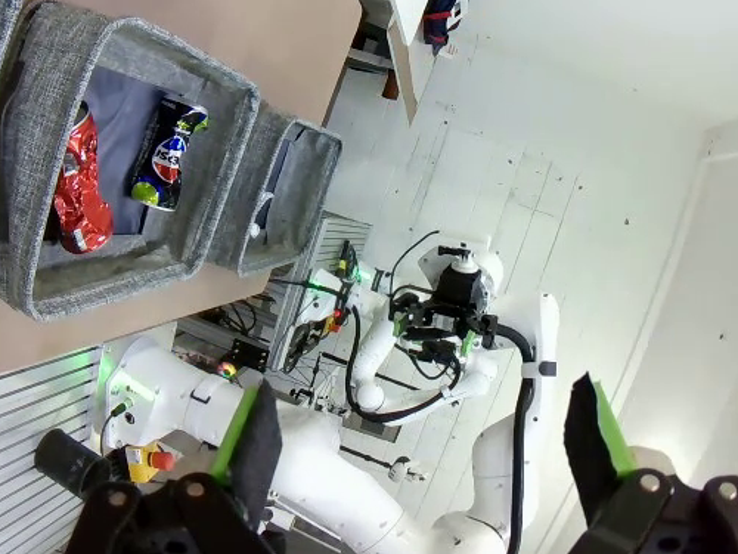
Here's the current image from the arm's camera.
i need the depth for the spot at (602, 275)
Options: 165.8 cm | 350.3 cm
350.3 cm
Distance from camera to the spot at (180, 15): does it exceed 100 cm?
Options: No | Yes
No
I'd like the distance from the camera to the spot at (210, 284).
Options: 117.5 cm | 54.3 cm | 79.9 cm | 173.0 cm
79.9 cm
